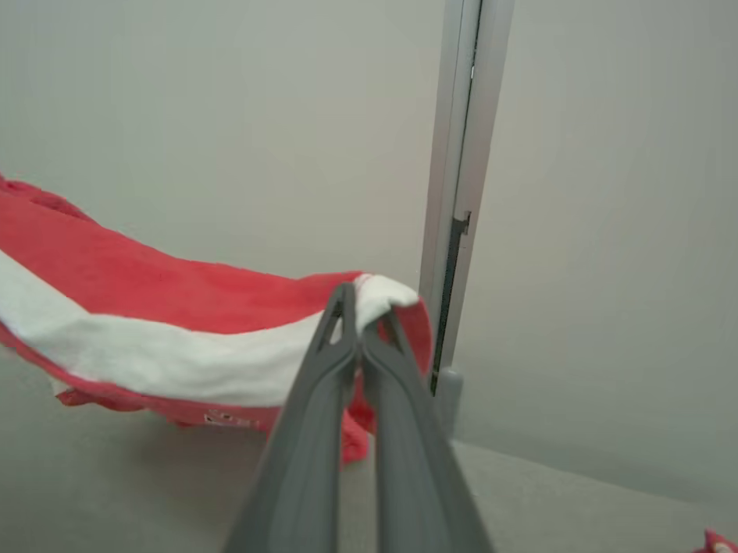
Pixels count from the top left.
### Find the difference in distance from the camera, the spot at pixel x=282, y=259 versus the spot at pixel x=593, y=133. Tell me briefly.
Estimated 7.8 inches.

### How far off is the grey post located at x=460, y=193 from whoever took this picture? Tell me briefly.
That's 19.7 inches.

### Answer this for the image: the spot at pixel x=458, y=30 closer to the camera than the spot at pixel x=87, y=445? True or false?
false

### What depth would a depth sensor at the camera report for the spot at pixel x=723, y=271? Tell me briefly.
Estimated at 17.1 inches.

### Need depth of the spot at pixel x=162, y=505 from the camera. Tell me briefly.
It's 11.8 inches away.

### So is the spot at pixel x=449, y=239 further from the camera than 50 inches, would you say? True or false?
false

